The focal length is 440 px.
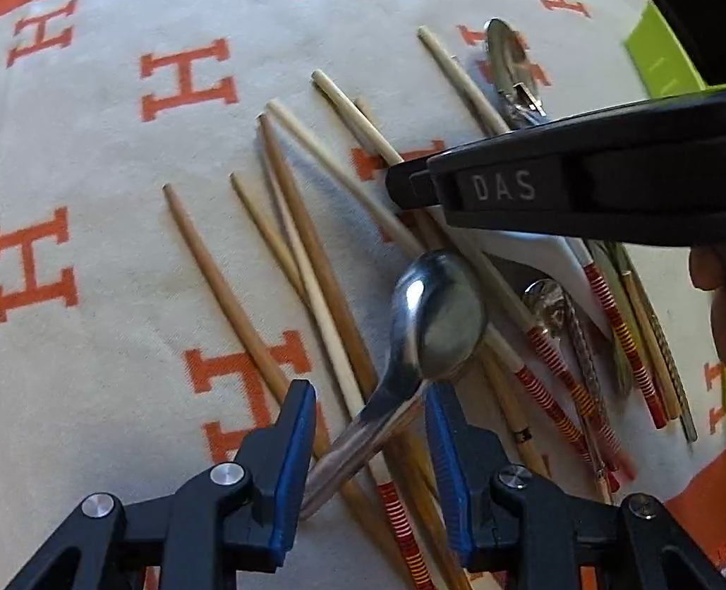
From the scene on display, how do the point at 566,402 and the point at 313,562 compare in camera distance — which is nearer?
the point at 313,562

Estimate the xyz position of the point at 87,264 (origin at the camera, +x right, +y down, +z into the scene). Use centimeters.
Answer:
(-11.4, -1.2, 15.3)

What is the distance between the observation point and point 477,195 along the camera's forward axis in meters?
0.12

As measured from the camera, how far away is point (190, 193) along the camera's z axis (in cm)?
16.7

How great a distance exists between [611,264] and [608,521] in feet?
0.53

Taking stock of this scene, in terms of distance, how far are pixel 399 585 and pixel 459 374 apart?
0.305 ft

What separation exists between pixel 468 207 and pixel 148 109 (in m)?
0.15

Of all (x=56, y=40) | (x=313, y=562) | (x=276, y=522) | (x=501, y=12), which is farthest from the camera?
(x=501, y=12)

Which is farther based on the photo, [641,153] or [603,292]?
[603,292]

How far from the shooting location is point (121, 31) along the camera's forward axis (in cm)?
17.5

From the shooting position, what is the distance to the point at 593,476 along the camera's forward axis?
0.17 metres

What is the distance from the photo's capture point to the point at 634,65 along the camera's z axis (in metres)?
0.24

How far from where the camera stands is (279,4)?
0.19 metres

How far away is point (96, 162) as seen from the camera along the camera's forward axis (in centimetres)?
16.1

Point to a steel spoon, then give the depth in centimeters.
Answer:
[440, 317], 14.1 centimeters

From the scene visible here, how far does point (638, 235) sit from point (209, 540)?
98 mm

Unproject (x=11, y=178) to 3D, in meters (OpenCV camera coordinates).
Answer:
(-0.167, -0.054, 0.151)

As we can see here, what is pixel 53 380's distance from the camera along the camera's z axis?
0.463 feet
